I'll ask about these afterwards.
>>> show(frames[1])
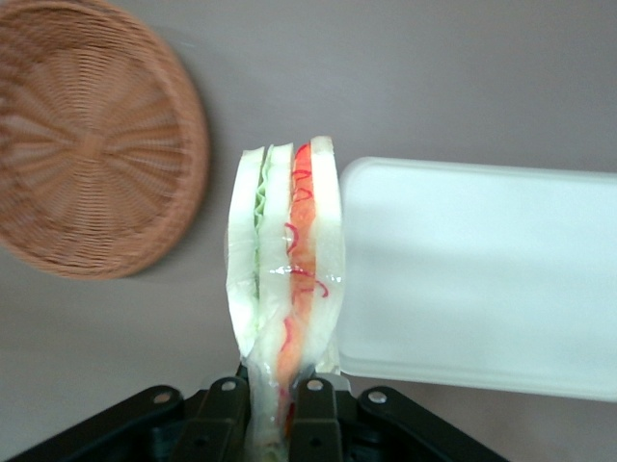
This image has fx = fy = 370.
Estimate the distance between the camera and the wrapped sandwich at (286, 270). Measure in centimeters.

around 15.0 centimeters

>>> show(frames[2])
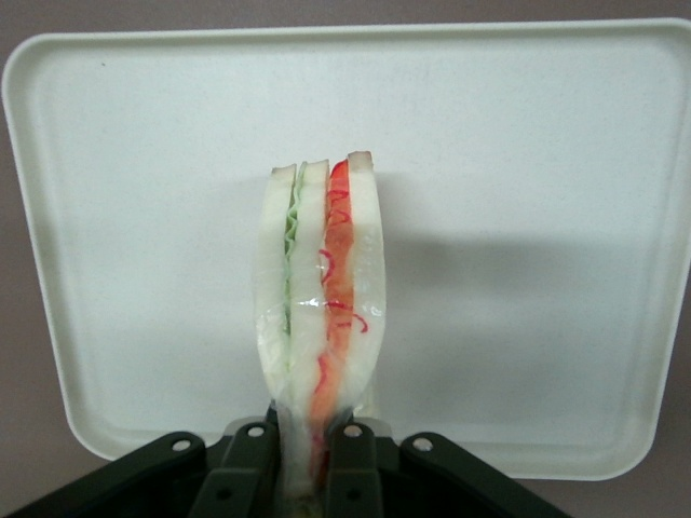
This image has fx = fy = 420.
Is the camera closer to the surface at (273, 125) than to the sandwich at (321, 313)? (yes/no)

no

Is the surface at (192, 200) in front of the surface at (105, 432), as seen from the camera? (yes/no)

yes

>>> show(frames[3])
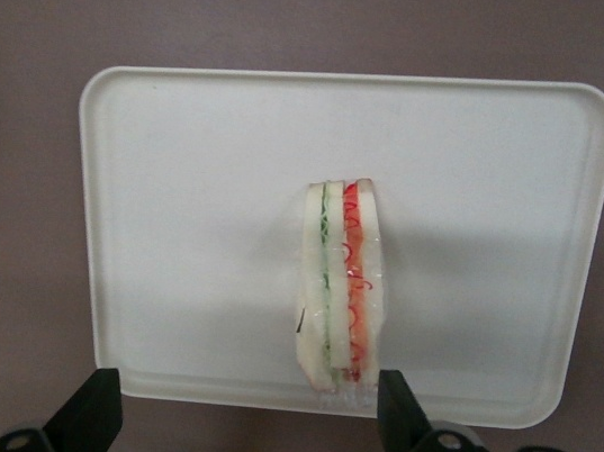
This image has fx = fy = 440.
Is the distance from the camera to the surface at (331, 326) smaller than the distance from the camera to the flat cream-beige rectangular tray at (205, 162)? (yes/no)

yes

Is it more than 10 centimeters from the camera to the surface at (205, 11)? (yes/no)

yes

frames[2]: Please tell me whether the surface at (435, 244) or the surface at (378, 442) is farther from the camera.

the surface at (435, 244)

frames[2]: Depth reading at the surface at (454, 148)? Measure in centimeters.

around 23.0 centimeters

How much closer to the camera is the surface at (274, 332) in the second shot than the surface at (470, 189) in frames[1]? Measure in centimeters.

27.5 centimeters

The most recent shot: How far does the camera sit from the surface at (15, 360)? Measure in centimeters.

around 37.2 centimeters

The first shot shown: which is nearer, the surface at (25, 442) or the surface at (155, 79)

the surface at (155, 79)

